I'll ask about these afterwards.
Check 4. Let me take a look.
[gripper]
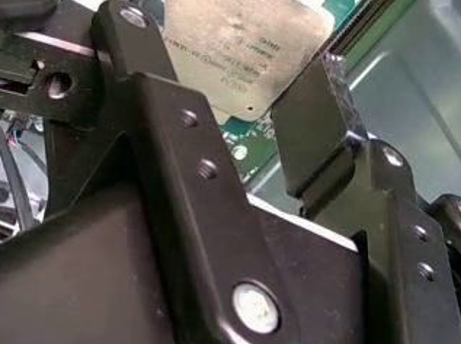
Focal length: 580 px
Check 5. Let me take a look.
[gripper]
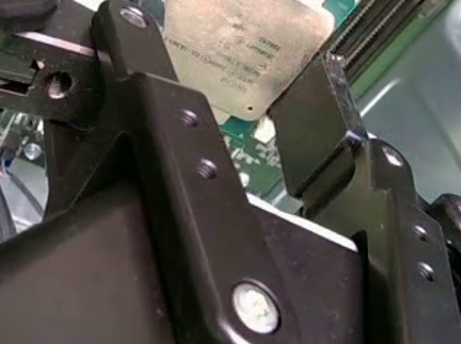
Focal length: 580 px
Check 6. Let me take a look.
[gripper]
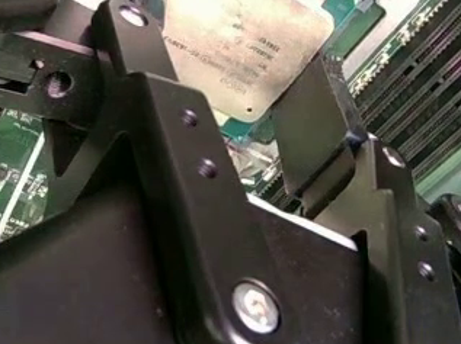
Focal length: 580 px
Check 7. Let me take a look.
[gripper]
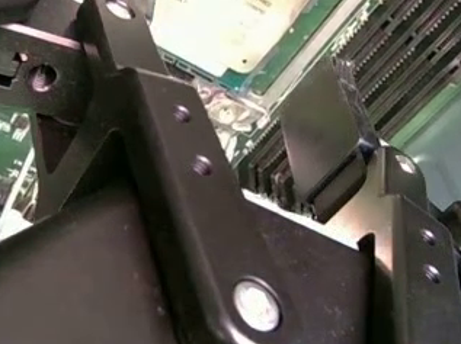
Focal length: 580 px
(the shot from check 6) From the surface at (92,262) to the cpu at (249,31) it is 9.4 cm.
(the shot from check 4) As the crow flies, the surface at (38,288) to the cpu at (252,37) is 10.2 cm.
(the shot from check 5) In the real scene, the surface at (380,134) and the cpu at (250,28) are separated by 11.5 cm, point to point.
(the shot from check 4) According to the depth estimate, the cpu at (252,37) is 14.8 cm from the camera.
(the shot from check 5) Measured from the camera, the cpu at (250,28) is 14.7 cm away.
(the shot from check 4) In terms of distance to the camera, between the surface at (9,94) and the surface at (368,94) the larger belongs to the surface at (368,94).
